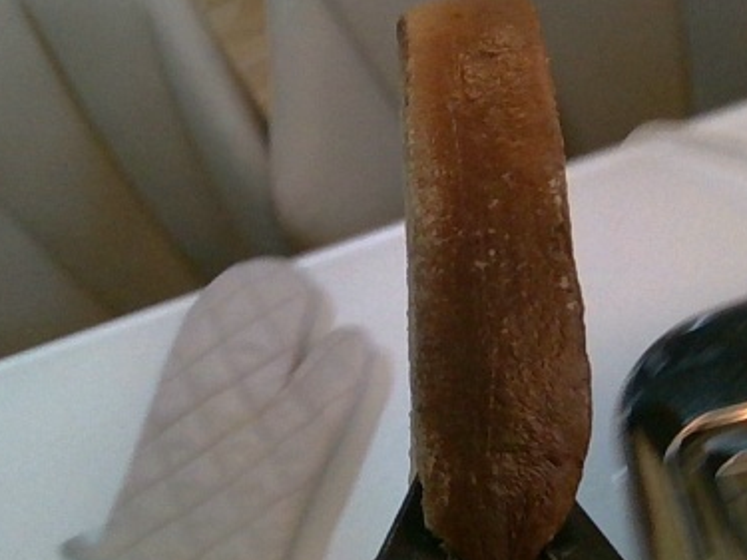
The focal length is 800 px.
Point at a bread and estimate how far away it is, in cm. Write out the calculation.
Pixel: (500, 371)
Opposite edges: (408, 318), (581, 312)
Size in pixels = √((581 − 408)² + (318 − 312)²) = 173 px
Physical size ≈ 1.9 cm
Distance = focal length × physical size / size in pixels = 800 × 1.9 / 173 = 8.8 cm
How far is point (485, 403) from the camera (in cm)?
8.1
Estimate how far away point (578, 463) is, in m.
0.08
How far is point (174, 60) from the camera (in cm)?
69.4
